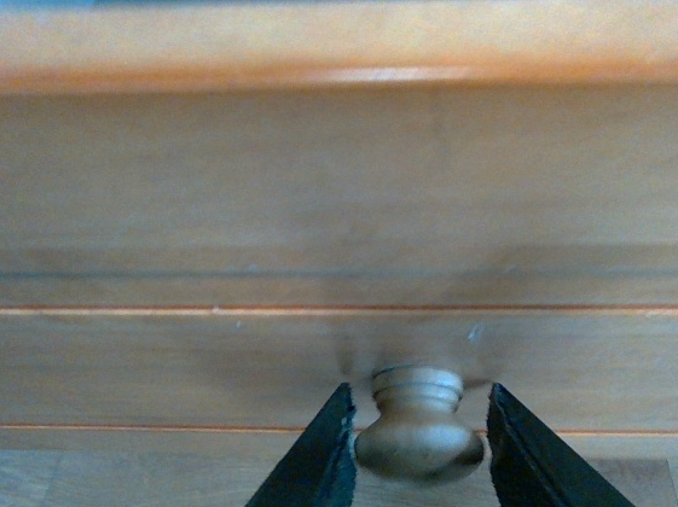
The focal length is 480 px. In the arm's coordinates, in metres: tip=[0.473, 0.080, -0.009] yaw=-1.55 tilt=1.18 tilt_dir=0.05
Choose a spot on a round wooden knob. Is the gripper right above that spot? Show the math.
Round wooden knob: at (419, 435)
Where the gripper would land: (409, 395)
Error right in the image ~ 0.001 m
Error up in the image ~ -0.013 m
Image right, in the arm's axes = (cos(yaw), sin(yaw)) = (cos(-1.55), sin(-1.55)) = (0.021, -1.000)
Image up, in the arm's axes = (-sin(yaw), cos(yaw)) = (1.000, 0.021)
Move = error right * image right + error up * image up = 0.001 * (0.021, -1.000) + (-0.013) * (1.000, 0.021) = (-0.013, -0.001) m
Target = tip + move = (0.473, 0.080) + (-0.013, -0.001) = (0.460, 0.079) m
Length of the move = sqrt((-0.013)**2 + (-0.001)**2) = 0.013 m
Lined up (within 0.02 m)? 0.013 < 0.02, so yes
